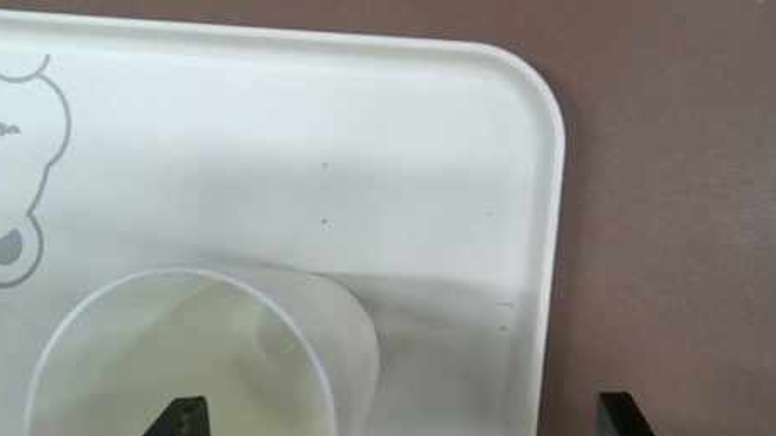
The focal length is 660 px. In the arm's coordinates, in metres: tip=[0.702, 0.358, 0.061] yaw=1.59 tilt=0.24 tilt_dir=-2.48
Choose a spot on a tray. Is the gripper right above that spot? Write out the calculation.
Tray: at (392, 167)
Spot straight below the gripper: (439, 354)
Gap right in the picture: about -0.016 m
Gap up in the picture: about 0.064 m
Picture right, in the arm's axes = (cos(yaw), sin(yaw)) = (cos(1.59), sin(1.59)) = (-0.019, 1.000)
Picture up, in the arm's axes = (-sin(yaw), cos(yaw)) = (-1.000, -0.019)
Move = gap right * picture right + gap up * picture up = -0.016 * (-0.019, 1.000) + 0.064 * (-1.000, -0.019) = (-0.064, -0.017) m
New position = tip + move = (0.702, 0.358) + (-0.064, -0.017) = (0.638, 0.341) m
Length of the move = sqrt((-0.064)^2 + (-0.017)^2) = 0.066 m
Lined up (within 0.02 m)? 0.066 >= 0.02, so no
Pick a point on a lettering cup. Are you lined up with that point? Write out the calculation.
Lettering cup: at (278, 345)
Spot straight below the gripper: (439, 354)
Gap right in the picture: about -0.057 m
Gap up in the picture: about 0.003 m
Picture right, in the arm's axes = (cos(yaw), sin(yaw)) = (cos(1.59), sin(1.59)) = (-0.019, 1.000)
Picture up, in the arm's axes = (-sin(yaw), cos(yaw)) = (-1.000, -0.019)
Move = gap right * picture right + gap up * picture up = -0.057 * (-0.019, 1.000) + 0.003 * (-1.000, -0.019) = (-0.002, -0.057) m
New position = tip + move = (0.702, 0.358) + (-0.002, -0.057) = (0.700, 0.301) m
Length of the move = sqrt((-0.002)^2 + (-0.057)^2) = 0.057 m
Lined up (within 0.02 m)? 0.057 >= 0.02, so no
